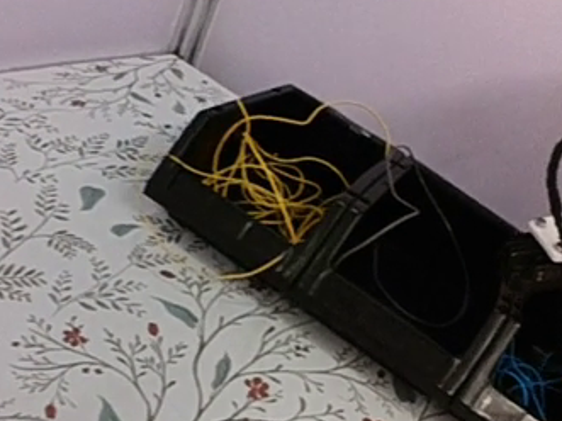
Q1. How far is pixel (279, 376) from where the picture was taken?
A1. 13.0 in or so.

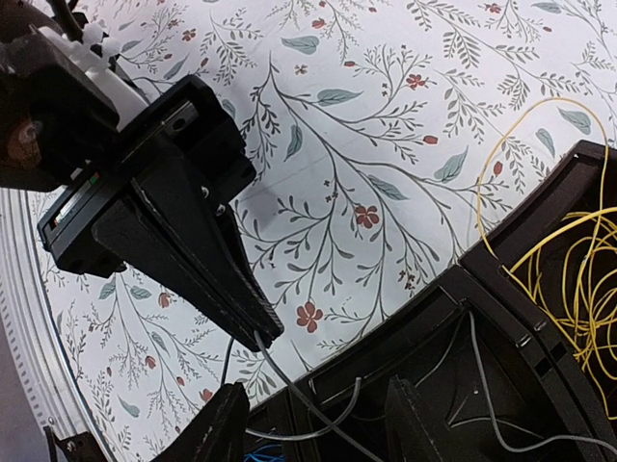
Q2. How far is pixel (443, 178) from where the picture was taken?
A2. 7.9 in or so.

